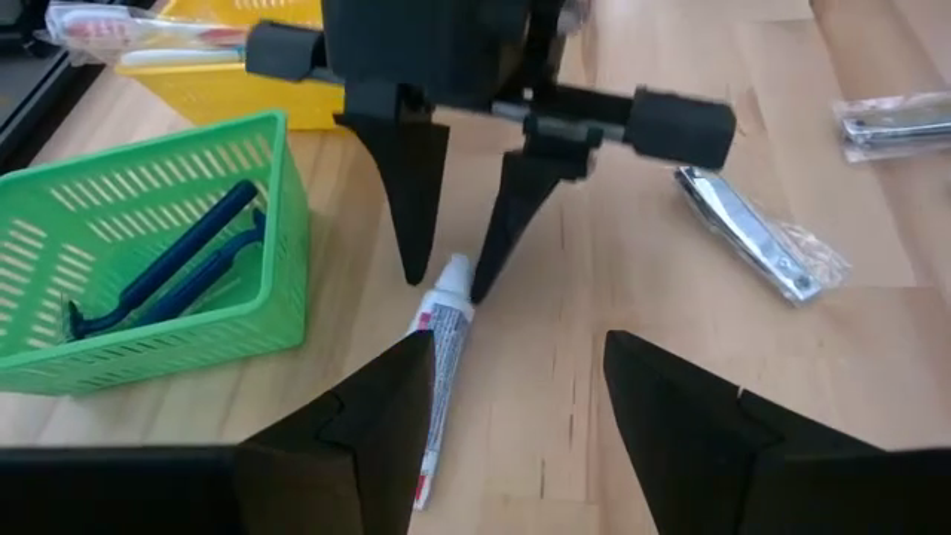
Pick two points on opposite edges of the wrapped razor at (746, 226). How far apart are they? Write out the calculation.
Real size ≈ 8.2 cm
Opposite edges: (674, 172), (828, 287)
Size in the image = √((828 - 674)² + (287 - 172)²) = 192 px
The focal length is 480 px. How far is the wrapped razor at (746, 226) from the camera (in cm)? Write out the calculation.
Depth = focal length · real size / size in the image = 480 · 8.2 / 192 = 20.5 cm
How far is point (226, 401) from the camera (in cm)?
21.8
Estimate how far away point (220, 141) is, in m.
0.238
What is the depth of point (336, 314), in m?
0.233
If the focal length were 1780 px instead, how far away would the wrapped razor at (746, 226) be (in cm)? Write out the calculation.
Depth = focal length · real size / size in the image = 1780 · 8.2 / 192 = 76.0 cm
